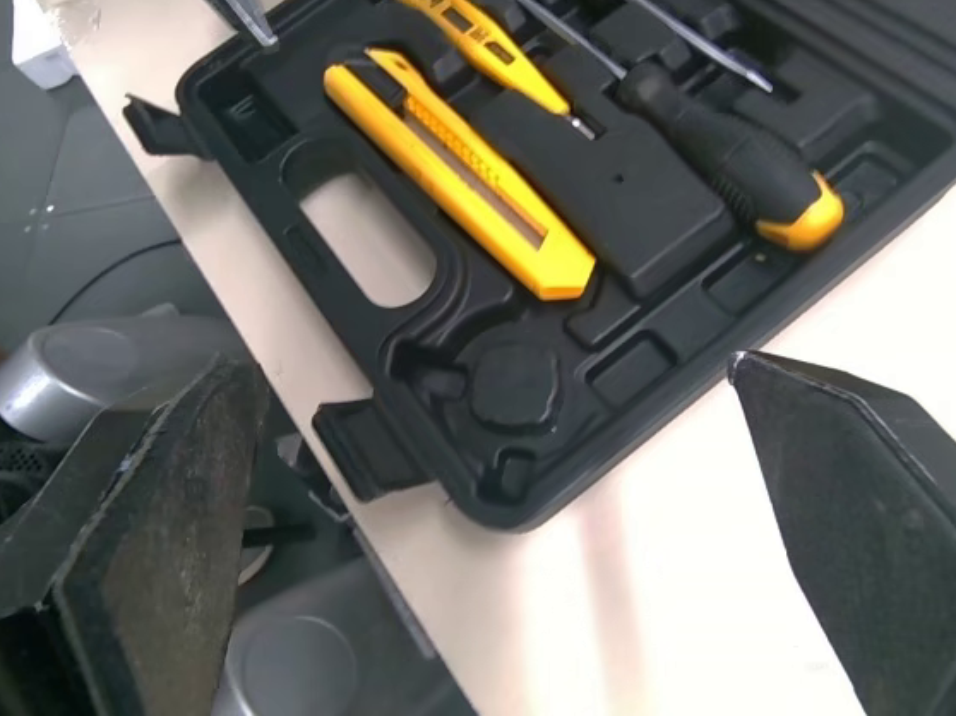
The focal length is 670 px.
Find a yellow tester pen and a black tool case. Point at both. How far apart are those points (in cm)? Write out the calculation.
Yellow tester pen: at (550, 262), depth ≈ 21.5 cm
Black tool case: at (513, 398), depth ≈ 20.1 cm
Difference in the image plane ≈ 4.3 cm
Depth difference = 21.5 − 20.1 = 1.4 cm
Straight-line distance = √(difference in the image plane² + depth difference²) = √(4.3² + 1.4²) = 4.5 cm
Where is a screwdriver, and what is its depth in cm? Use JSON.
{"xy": [763, 180], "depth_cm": 20.1}
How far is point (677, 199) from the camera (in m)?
0.215
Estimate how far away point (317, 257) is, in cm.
22.9
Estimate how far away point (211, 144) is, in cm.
26.1
